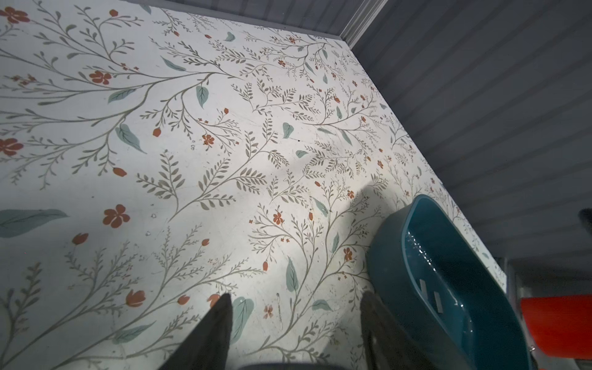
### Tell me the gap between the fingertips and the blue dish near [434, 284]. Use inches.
13.7

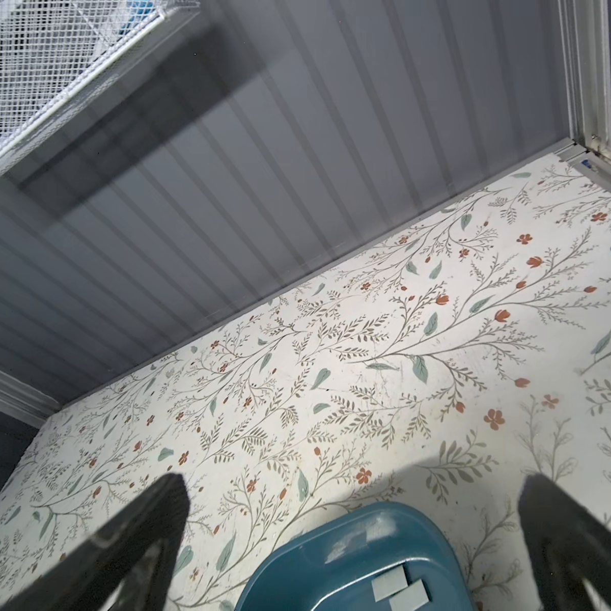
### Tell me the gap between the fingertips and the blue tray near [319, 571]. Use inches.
8.6

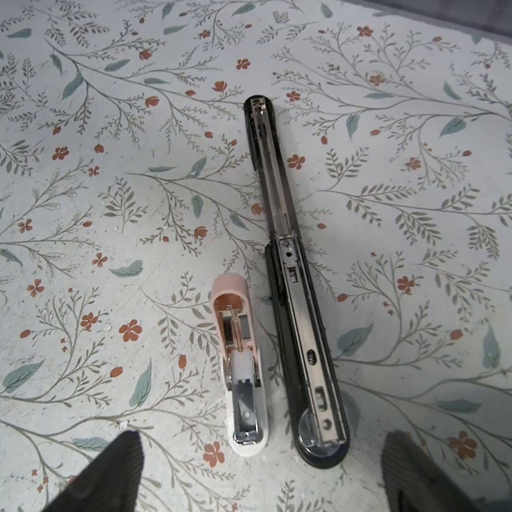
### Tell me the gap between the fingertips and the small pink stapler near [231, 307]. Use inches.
3.8

